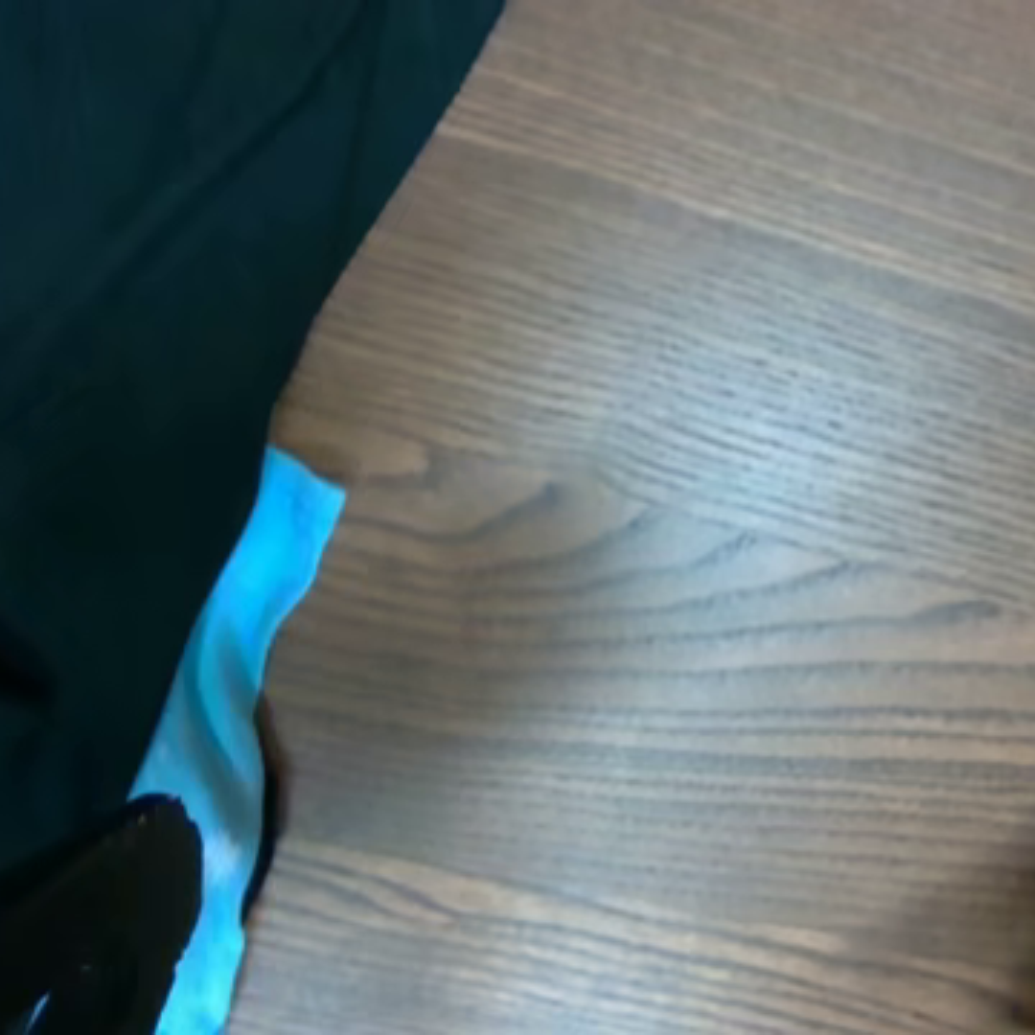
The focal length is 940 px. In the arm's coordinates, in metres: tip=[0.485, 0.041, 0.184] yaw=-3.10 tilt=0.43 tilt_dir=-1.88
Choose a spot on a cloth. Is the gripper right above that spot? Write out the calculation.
Cloth: pixel (58, 188)
Where the gripper would land: (545, 599)
Error right in the image ~ -0.126 m
Error up in the image ~ 0.110 m
Image right, in the arm's axes = (cos(yaw), sin(yaw)) = (cos(-3.10), sin(-3.10)) = (-0.999, -0.042)
Image up, in the arm's axes = (-sin(yaw), cos(yaw)) = (0.042, -0.999)
Move = error right * image right + error up * image up = -0.126 * (-0.999, -0.042) + 0.110 * (0.042, -0.999) = (0.130, -0.105) m
Goal = tip + move = (0.485, 0.041) + (0.130, -0.105) = (0.615, -0.064) m
Distance to move = sqrt(0.130**2 + (-0.105)**2) = 0.167 m
Lined up (within 0.02 m)? 0.167 >= 0.02, so no
